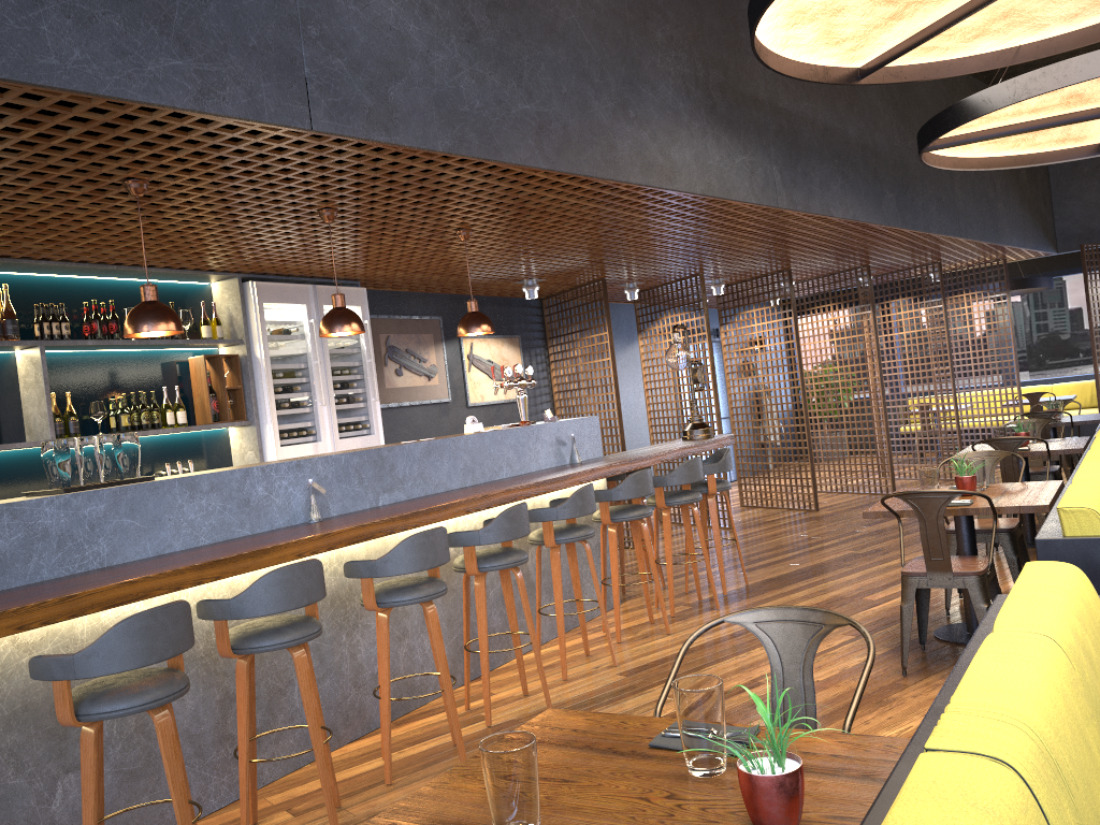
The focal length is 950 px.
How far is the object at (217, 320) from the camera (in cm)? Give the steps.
Edge pixels: (213, 300), (219, 339)
Real span: about 27.7 cm
Span in the image = sqrt((219 - 213)^2 + (339 - 300)^2) = 39 px
Distance = focal length * real span / span in the image = 950 * 27.7 / 39 = 674.7 cm
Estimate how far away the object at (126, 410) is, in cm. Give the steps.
Edge pixels: (123, 394), (127, 431)
Real span: about 24.4 cm
Span in the image = sqrt((127 - 123)^2 + (431 - 394)^2) = 37 px
Distance = focal length * real span / span in the image = 950 * 24.4 / 37 = 626.5 cm
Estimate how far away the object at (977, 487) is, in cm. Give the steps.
Edge pixels: (953, 485), (987, 487)
Real span: about 19.6 cm
Span in the image = sqrt((987 - 953)^2 + (487 - 485)^2) = 34 px
Distance = focal length * real span / span in the image = 950 * 19.6 / 34 = 547.6 cm
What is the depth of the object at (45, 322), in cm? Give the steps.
Edge pixels: (40, 303), (47, 339)
Real span: about 21.8 cm
Span in the image = sqrt((47 - 40)^2 + (339 - 303)^2) = 37 px
Distance = focal length * real span / span in the image = 950 * 21.8 / 37 = 559.7 cm
